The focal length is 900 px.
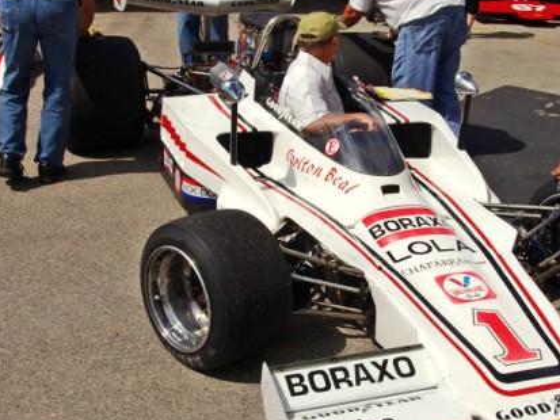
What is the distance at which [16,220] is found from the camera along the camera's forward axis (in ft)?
18.2

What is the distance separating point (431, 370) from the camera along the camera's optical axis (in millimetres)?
3427

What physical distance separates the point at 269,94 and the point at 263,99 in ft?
0.14

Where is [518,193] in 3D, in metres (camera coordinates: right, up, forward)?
(1.68, 0.12, 6.25)

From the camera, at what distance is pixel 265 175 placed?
4.63 meters

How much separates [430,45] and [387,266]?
2890 mm

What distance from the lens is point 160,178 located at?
6355mm

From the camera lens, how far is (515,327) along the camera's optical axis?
11.7 ft

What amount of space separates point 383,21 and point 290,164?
2.61 meters

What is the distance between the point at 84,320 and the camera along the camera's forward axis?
4343mm

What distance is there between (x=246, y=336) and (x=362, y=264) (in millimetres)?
597

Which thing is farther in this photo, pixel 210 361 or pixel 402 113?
pixel 402 113

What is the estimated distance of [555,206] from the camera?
4629 millimetres

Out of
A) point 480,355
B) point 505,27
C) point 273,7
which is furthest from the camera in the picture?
point 505,27

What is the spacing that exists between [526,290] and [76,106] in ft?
12.3

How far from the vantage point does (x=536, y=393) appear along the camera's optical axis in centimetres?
330

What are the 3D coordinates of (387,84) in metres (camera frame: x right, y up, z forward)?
(0.79, 0.93, 6.65)

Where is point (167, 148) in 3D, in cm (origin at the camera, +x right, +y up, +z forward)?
(-67, 37, 548)

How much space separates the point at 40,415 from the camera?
3589mm

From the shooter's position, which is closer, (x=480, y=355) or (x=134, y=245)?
(x=480, y=355)

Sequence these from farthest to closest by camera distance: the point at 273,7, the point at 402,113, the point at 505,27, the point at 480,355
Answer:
the point at 505,27
the point at 273,7
the point at 402,113
the point at 480,355

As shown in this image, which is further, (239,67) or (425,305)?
(239,67)

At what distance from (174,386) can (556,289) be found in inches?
84.0
